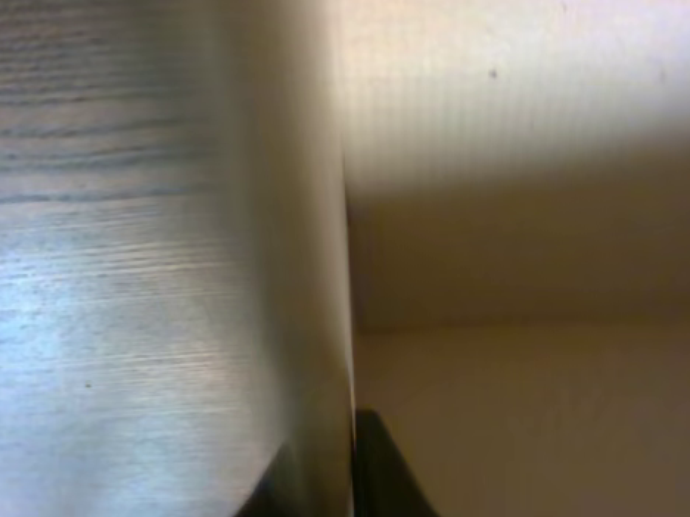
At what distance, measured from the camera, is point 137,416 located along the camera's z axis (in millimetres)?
203

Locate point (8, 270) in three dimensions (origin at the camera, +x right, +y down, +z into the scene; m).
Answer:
(-0.110, 0.004, 0.154)

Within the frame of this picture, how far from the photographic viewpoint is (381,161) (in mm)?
133

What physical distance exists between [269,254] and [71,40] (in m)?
0.077

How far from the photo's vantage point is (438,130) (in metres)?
0.128

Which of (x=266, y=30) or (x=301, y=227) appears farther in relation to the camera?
(x=301, y=227)

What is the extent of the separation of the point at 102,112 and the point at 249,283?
6.7 centimetres

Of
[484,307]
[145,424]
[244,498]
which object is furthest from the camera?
[244,498]

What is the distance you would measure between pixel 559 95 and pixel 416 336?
9.3cm

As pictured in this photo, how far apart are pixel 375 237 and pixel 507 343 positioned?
69 mm

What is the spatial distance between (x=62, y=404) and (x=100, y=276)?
0.256ft

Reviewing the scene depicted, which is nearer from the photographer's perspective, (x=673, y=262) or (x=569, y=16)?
(x=569, y=16)

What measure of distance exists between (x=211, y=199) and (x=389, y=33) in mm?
67

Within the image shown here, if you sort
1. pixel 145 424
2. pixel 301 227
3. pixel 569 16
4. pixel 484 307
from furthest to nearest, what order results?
pixel 145 424, pixel 484 307, pixel 301 227, pixel 569 16

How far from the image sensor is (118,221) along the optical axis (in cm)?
14.4

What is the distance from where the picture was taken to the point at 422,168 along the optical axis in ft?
0.442

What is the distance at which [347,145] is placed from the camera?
13.0cm

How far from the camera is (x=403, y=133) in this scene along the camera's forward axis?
12.9cm

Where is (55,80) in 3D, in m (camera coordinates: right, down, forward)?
(-0.073, -0.045, 0.118)

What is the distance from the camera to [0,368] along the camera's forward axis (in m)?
0.183

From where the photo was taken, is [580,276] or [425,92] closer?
[425,92]

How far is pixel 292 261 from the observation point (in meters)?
0.154

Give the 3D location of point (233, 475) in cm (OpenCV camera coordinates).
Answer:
(-5.4, 10.6, 23.3)
